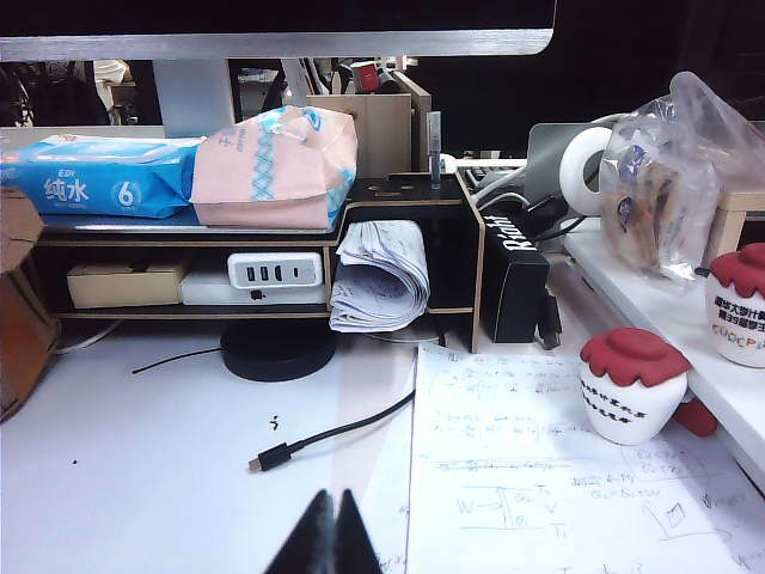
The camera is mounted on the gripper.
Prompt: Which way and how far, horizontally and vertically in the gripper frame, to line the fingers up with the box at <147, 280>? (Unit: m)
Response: The in-plane displacement from the gripper axis to the box at <147, 280> amounts to 0.205 metres left and 0.159 metres down.

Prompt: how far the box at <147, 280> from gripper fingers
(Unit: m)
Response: The gap between the jaw tips and the box at <147, 280> is about 0.424 metres.

